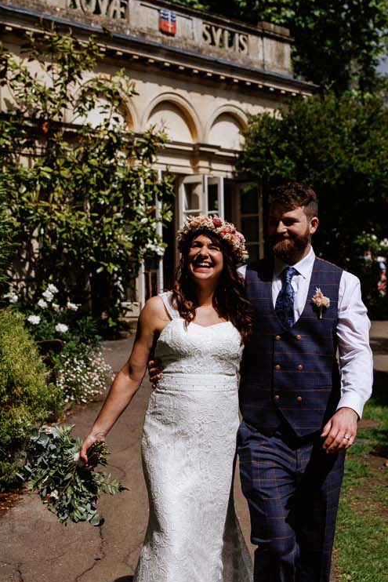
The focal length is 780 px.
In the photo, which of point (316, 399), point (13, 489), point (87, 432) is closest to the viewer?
point (316, 399)

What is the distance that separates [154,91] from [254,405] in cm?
1152

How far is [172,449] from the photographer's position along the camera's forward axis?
346cm

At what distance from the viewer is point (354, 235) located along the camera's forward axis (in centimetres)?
1677

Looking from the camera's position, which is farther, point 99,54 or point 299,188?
point 99,54

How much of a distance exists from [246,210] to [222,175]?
1634 millimetres

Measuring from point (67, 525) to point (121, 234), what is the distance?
22.4ft

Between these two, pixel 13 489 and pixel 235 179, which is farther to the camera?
pixel 235 179

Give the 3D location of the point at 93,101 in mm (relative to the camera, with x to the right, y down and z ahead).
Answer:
(-1569, -2964, 12055)

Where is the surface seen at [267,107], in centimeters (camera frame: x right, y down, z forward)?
(162, -402, 1685)

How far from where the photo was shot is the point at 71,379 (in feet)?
28.7

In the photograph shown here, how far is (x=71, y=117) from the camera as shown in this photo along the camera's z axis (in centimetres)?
1245

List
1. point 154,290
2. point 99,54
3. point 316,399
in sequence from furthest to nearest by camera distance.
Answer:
point 154,290 > point 99,54 > point 316,399

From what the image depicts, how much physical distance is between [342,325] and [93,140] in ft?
30.0

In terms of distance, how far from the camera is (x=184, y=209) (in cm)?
1529

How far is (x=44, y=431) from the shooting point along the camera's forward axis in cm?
373

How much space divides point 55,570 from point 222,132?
12.3m

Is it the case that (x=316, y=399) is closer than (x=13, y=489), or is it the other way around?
(x=316, y=399)

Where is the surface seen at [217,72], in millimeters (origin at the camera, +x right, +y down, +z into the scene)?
(467, -4337, 15236)

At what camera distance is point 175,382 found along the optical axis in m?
3.52

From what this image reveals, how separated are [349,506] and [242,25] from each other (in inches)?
493

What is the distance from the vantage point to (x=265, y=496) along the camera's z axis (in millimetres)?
3383

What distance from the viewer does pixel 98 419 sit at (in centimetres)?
364
